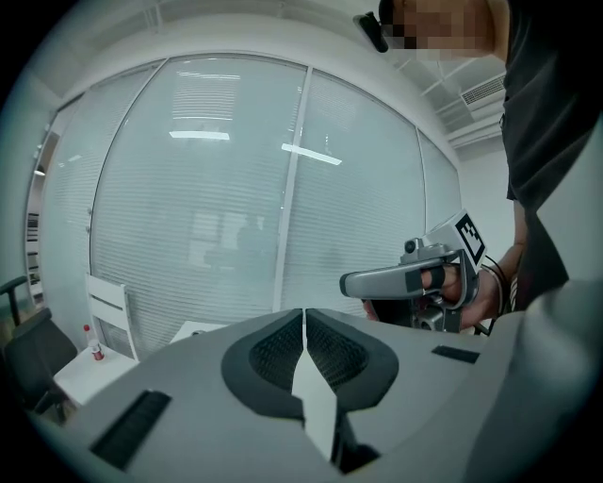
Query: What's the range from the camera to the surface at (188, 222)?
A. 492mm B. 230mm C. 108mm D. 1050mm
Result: A.
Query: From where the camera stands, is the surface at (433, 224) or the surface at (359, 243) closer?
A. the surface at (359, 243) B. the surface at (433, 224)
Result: A.
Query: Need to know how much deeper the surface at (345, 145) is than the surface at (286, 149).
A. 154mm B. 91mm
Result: B.
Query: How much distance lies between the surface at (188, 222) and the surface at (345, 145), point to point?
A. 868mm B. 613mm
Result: A.
